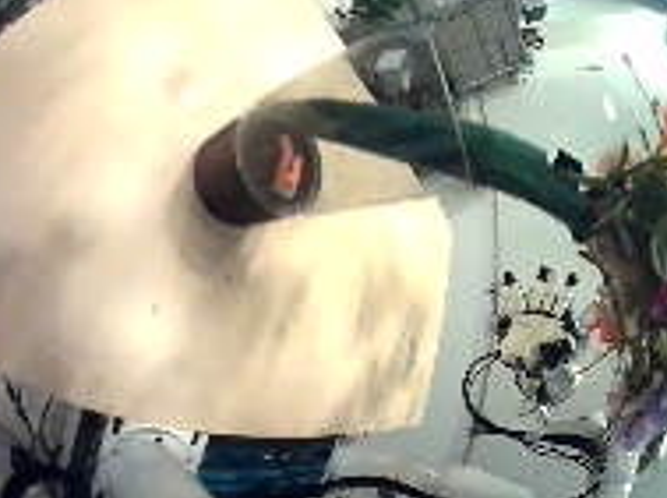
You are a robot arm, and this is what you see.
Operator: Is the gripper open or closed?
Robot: This cannot be determined clearly.
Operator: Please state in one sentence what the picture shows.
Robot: The picture shows a dark cylindrical container on a pale surface, with a curved green object, colourful flowers and various pieces of equipment around it.
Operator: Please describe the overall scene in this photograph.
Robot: A large, pale, board-like surface fills much of the left side of the view, with a dark cylindrical container holding something orange-red resting on it. A long, curved dark green object extends from near the container towards a cluster of foliage and colourful flowers at the right edge. The surroundings include a white surface, a grey crate-like object at the top, and assorted cables and equipment.
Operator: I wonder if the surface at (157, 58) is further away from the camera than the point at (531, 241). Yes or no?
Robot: No
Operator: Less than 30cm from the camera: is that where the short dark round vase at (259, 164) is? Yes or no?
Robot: Yes
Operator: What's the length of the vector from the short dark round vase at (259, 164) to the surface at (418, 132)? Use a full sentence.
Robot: Going straight from the short dark round vase at (259, 164) to the surface at (418, 132) covers 12.4cm.
